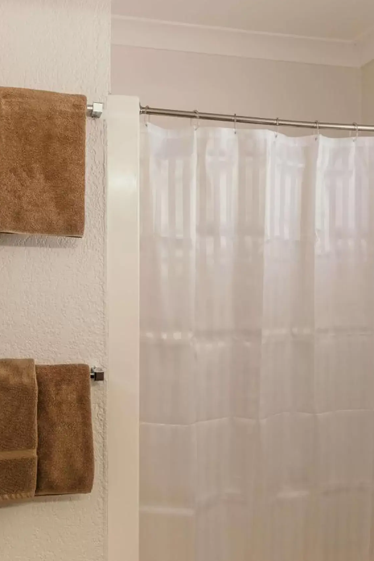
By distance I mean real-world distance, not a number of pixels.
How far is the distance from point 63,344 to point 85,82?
0.71 metres

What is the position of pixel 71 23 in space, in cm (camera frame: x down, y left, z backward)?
(-69, 31, -187)

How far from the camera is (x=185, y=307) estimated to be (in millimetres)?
1960

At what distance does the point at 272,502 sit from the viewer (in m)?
2.07

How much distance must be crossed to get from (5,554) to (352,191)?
142cm

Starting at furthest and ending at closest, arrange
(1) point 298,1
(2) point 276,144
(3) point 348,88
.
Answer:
(3) point 348,88, (1) point 298,1, (2) point 276,144

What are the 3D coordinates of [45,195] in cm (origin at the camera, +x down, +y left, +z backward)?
(-21, 35, -173)

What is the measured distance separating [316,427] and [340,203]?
2.26 ft

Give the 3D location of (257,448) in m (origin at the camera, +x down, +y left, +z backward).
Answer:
(0.50, -0.21, -2.04)

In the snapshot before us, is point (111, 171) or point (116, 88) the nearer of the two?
point (111, 171)

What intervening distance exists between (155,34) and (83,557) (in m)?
1.97

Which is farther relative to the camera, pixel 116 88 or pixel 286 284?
pixel 116 88

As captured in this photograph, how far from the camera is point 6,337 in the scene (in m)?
1.84

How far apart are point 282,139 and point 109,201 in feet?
1.80

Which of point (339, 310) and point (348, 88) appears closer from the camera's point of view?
point (339, 310)

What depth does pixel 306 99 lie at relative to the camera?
2.99m

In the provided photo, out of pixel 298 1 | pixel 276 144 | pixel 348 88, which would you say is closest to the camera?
pixel 276 144

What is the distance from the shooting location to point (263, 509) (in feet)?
6.79

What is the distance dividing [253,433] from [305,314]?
390 millimetres

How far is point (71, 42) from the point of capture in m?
1.87

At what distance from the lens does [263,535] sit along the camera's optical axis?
2.07 m

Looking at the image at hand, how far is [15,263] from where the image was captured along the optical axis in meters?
1.84

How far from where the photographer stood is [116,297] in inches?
74.7
